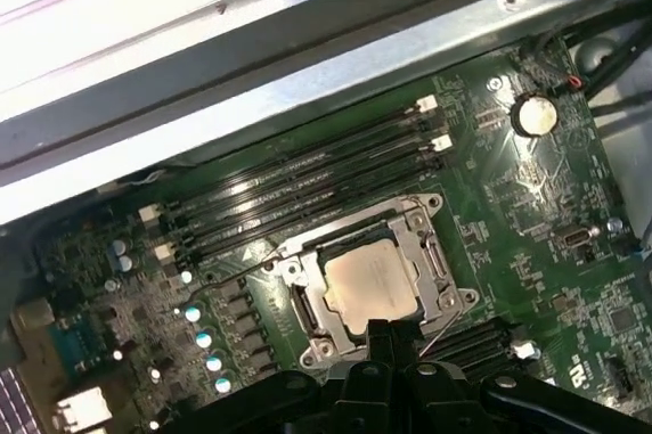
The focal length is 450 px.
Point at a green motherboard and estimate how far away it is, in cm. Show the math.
Location: (173, 294)
Edge pixels: (129, 393), (627, 226)
Apparent size = sqrt((627 - 129)^2 + (393 - 226)^2) = 525 px
Physical size ≈ 28.6 cm
Distance = focal length * physical size / apparent size = 450 * 28.6 / 525 = 24.5 cm
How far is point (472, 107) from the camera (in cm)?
24.2
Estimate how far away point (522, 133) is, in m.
0.242
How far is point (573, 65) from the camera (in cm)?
24.0
